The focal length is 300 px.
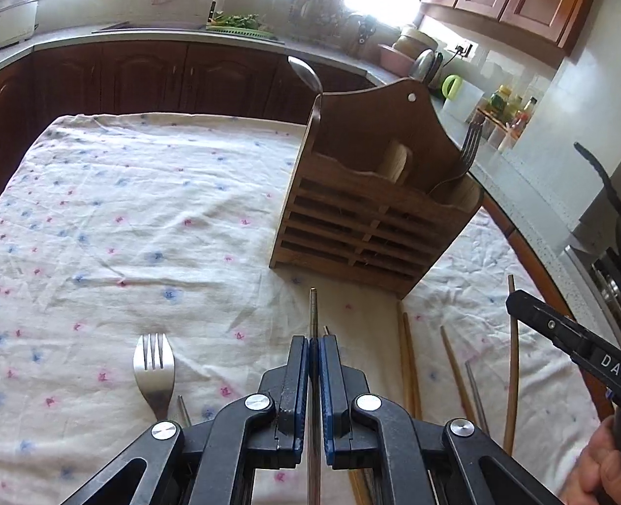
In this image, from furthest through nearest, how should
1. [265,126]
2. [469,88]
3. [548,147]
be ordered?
[469,88] > [548,147] > [265,126]

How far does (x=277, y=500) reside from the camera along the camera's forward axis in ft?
0.458

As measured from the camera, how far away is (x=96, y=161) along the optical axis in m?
0.294

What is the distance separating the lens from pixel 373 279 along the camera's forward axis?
278mm

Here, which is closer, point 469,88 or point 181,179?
point 181,179

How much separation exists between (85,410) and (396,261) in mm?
272

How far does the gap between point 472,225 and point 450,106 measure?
0.744 m

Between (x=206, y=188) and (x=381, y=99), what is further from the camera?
(x=206, y=188)

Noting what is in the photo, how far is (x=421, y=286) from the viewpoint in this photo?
1.042 feet

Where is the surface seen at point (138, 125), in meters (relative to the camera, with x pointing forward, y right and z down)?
(0.371, -0.255, -0.192)

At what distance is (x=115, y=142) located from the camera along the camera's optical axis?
0.331m

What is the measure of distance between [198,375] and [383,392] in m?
0.141

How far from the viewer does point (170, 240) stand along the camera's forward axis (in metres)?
0.252

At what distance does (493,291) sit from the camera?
0.363 metres

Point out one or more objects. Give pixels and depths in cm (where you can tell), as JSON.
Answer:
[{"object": "fork", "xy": [467, 145], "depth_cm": 23.3}, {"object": "spoon", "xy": [304, 76], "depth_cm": 18.5}, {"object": "wooden utensil holder", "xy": [374, 200], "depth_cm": 21.8}, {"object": "metal chopstick", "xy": [312, 313]}, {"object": "white flowered cloth", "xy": [103, 238], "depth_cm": 22.9}]

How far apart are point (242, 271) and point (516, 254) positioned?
20.58 inches

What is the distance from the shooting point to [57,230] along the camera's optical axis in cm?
21.4

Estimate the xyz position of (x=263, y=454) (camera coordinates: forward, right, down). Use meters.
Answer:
(0.059, -0.011, 0.047)
